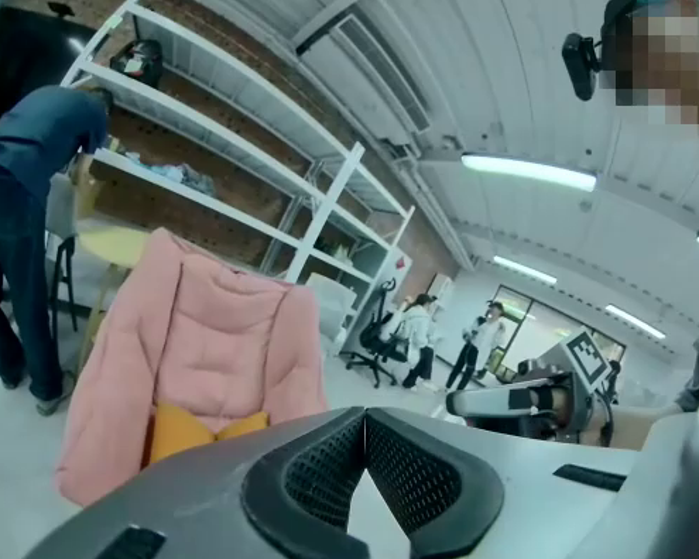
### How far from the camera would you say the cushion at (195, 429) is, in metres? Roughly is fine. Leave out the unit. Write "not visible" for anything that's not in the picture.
0.4

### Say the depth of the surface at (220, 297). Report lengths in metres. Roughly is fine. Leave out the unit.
0.6

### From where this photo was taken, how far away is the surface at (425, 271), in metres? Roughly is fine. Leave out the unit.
4.3

